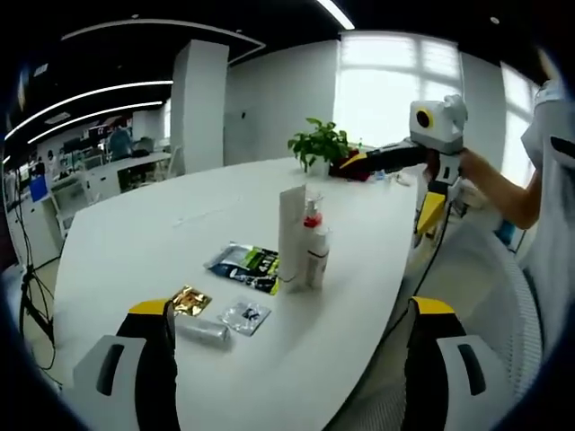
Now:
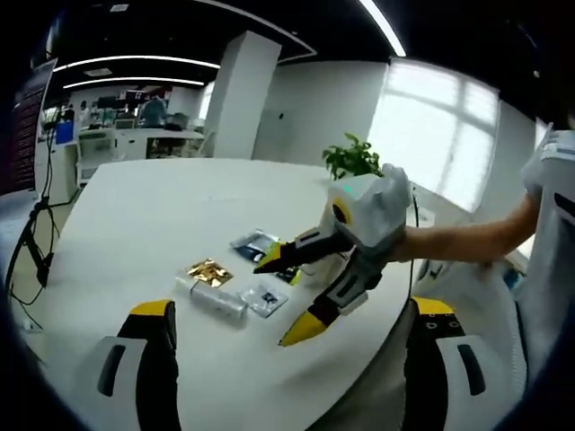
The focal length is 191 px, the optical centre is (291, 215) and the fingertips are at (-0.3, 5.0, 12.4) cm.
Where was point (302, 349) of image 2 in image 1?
[294, 360]
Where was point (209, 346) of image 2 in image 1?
[201, 375]
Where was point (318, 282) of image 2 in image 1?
[299, 285]
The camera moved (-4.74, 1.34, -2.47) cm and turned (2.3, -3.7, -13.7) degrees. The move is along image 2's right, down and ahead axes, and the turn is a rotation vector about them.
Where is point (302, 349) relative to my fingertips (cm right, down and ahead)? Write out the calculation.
In image 1: (294, 360)
Lens distortion: too large to triangulate
Depth ≈ 21.8 cm
Right of the camera ≈ 1.5 cm
Down from the camera ≈ 18.7 cm
From the fingertips = (right, down, depth) - fingertips = (1.5, 18.7, 21.8) - (-0.3, 5.0, 12.4) = (1.8, 13.7, 9.4) cm
Between the fingers? no
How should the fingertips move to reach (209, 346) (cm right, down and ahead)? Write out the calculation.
In image 1: (201, 375)
Lens distortion: too large to triangulate
Depth ≈ 18.6 cm
Right of the camera ≈ -10.5 cm
Down from the camera ≈ 16.8 cm
From the fingertips = (right, down, depth) - fingertips = (-10.5, 16.8, 18.6) - (-0.3, 5.0, 12.4) = (-10.2, 11.8, 6.2) cm
Between the fingers? no
